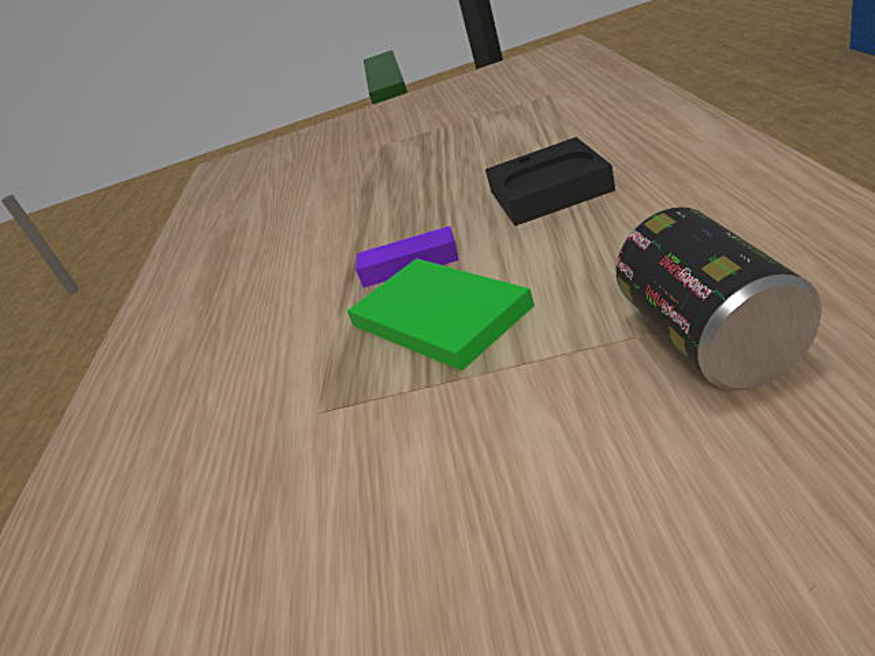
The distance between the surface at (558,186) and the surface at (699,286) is 0.276 meters.
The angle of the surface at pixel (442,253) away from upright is 1°.
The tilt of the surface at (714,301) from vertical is 53°.
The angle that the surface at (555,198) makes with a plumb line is 0°.
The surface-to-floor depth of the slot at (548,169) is 0.006 meters.
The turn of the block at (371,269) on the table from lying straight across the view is 3°.
